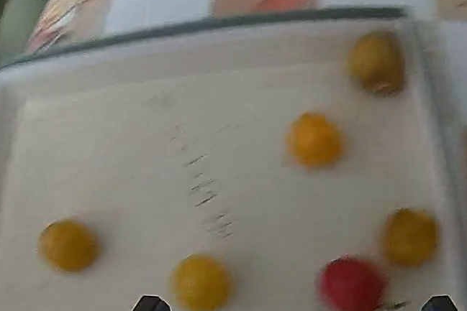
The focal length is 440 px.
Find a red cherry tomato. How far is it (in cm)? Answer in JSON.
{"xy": [352, 284], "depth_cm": 15.0}
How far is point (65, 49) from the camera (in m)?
0.184
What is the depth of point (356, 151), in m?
0.189
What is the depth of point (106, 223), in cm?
18.3
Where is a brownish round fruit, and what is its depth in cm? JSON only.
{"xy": [68, 245], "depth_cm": 16.2}
